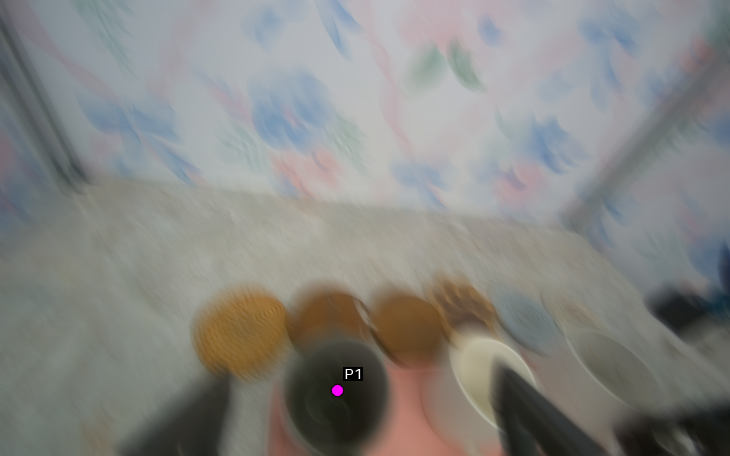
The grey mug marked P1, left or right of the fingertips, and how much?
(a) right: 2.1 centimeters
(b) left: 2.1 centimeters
(b)
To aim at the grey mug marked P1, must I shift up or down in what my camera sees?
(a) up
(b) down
(b)
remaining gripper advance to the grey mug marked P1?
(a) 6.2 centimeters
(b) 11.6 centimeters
(b)
